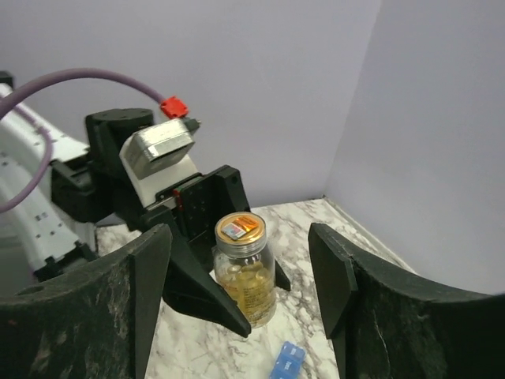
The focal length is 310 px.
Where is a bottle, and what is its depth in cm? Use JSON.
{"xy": [246, 272], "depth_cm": 23.2}
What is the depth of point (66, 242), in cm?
47.3
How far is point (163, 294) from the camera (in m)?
0.270
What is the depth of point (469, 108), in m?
0.660
